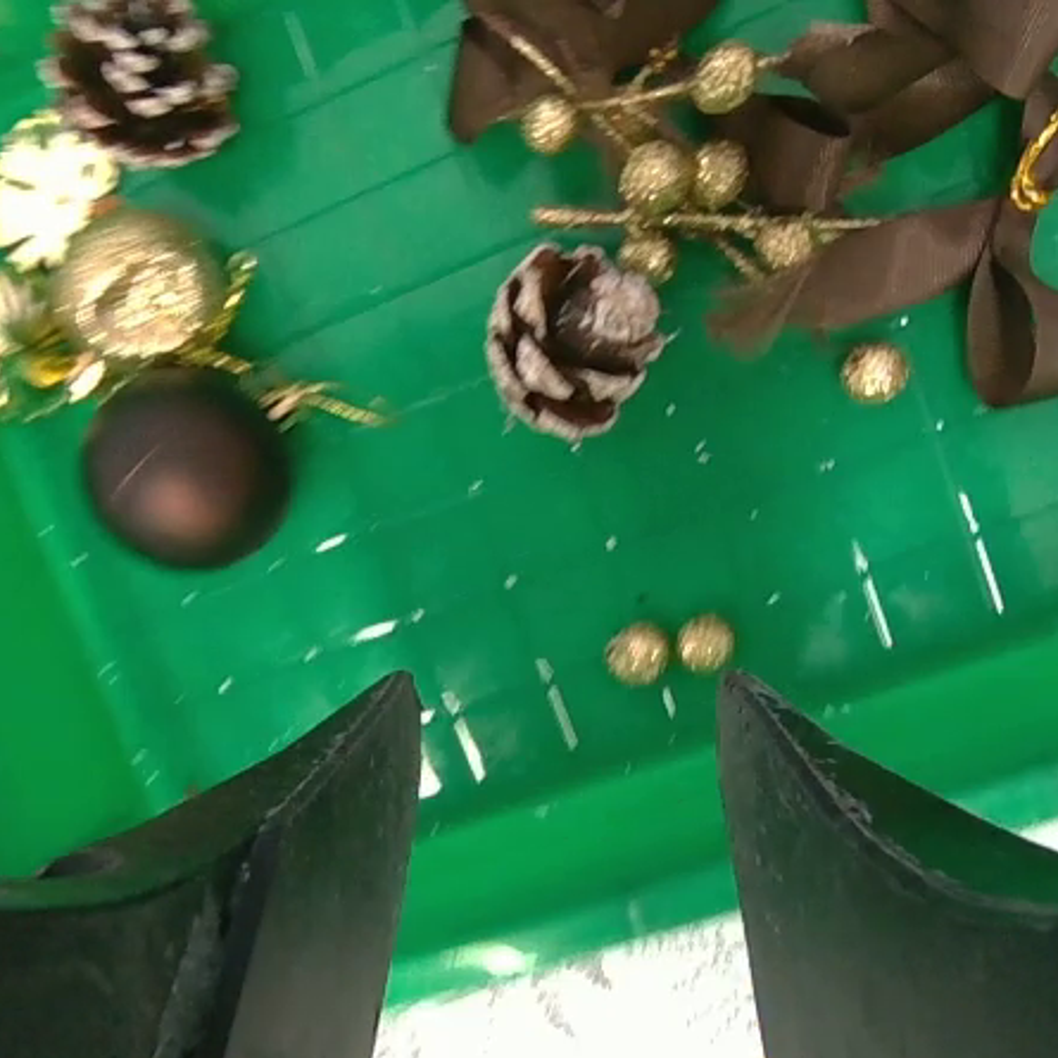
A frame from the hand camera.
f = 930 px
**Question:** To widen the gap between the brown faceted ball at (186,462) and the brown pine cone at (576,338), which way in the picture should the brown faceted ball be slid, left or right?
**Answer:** Left.

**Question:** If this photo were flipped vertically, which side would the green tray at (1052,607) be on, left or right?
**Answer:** Right.

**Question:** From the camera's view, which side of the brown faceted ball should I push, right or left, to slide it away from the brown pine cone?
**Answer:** Right.

